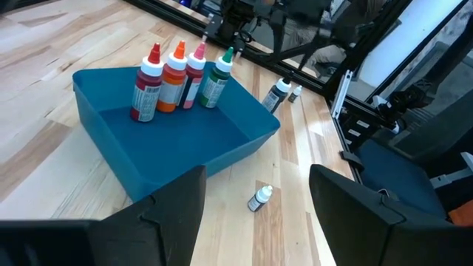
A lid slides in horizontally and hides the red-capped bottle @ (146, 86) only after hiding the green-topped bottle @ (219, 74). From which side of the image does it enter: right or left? right
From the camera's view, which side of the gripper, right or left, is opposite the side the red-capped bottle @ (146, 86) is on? right
